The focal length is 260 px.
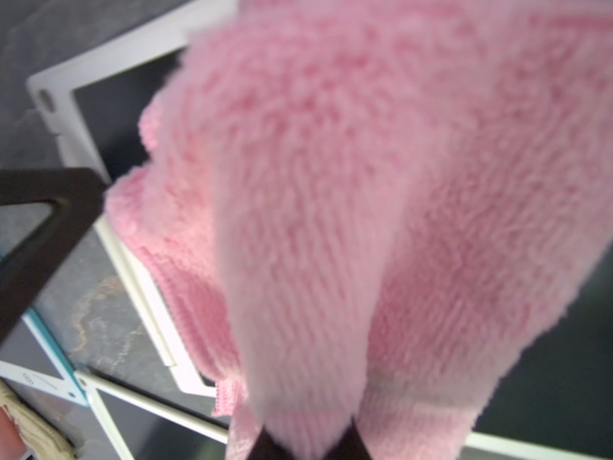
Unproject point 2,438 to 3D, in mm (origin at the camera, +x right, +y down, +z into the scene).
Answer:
(-391, 250, 329)

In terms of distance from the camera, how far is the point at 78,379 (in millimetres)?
203

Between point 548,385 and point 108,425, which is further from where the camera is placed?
point 108,425

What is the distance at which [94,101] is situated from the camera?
0.095m

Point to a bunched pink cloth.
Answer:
(373,199)

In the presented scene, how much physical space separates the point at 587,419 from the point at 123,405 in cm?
26.2

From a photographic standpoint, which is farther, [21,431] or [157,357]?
[21,431]

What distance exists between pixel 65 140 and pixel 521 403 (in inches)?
7.78

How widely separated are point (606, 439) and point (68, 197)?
191mm

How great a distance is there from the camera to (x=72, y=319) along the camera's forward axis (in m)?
0.173

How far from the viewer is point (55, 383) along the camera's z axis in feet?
0.743

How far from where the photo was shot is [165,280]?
0.275ft

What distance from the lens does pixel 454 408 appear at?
8.0 cm

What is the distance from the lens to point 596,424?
8.1cm

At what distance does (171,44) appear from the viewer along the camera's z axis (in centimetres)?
7.7

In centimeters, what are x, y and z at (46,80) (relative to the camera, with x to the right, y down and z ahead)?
(-10.2, -5.5, 9.9)

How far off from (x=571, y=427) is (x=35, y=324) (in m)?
0.306

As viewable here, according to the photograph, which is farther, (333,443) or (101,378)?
(101,378)
